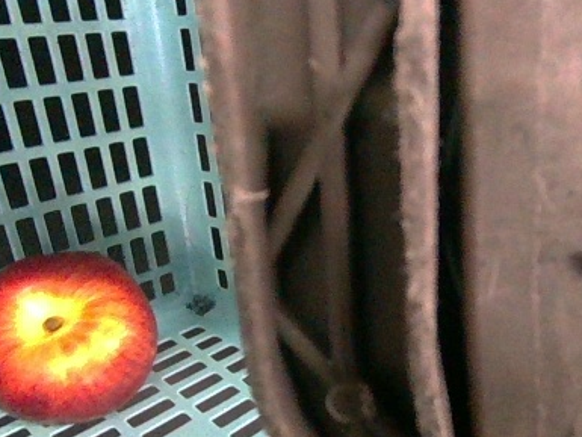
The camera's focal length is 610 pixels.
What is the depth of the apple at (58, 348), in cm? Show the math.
True size: about 6.7 cm
Endpoints: (58, 254), (58, 422)
Size in the image = 422 - 254 = 168 px
Distance from the camera = focal length * true size / size in the image = 610 * 6.7 / 168 = 24.3 cm
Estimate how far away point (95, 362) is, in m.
0.235
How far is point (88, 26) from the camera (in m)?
0.281
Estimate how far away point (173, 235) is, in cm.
34.2
